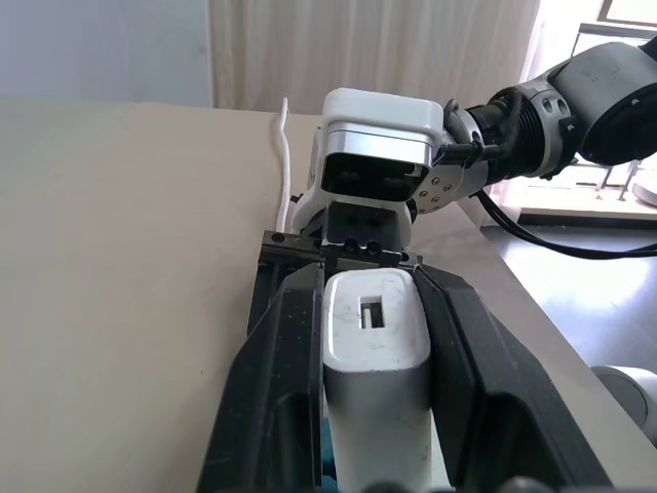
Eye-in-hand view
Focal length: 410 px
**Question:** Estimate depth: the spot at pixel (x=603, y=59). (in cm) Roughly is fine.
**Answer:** Approx. 25 cm

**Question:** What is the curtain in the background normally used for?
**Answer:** A curtain is normally used to cover a window or block out light.

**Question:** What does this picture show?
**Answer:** A black gripper holds a white object with a small rectangular opening over a beige table, with a white and grey robot arm behind it.

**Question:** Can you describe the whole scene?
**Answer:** In the foreground, two black gripper jaws hold a white object above a plain beige tabletop. Another robot arm in white, grey and black reaches in from the right, with black cables hanging from it. Behind the table are a pale curtain and a bright window area with a shiny floor.

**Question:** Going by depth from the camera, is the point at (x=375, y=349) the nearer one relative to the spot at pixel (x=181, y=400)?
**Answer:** Yes

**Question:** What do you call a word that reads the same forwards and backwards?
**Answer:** It is called a palindrome.

